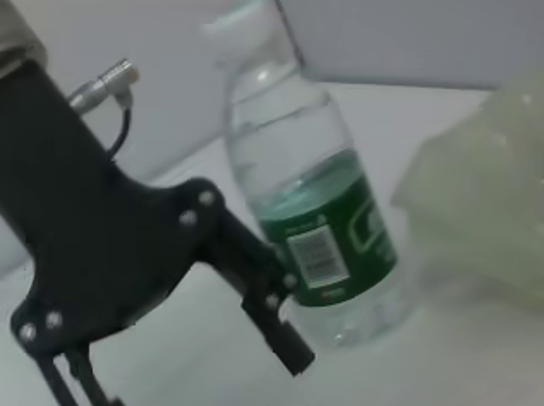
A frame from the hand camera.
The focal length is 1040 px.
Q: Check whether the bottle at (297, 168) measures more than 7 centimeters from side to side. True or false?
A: false
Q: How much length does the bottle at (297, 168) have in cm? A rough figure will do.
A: 18
